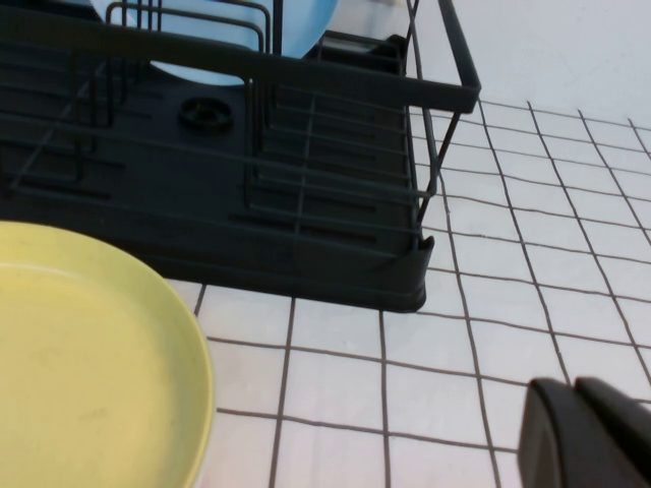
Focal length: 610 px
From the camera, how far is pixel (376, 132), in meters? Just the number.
0.504
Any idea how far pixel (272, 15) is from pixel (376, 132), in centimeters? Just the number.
12.6
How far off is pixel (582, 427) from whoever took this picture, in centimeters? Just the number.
9.2
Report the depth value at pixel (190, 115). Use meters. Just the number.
0.467
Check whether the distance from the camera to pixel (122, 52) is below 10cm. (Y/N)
N
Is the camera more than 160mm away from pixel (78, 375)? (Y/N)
Y
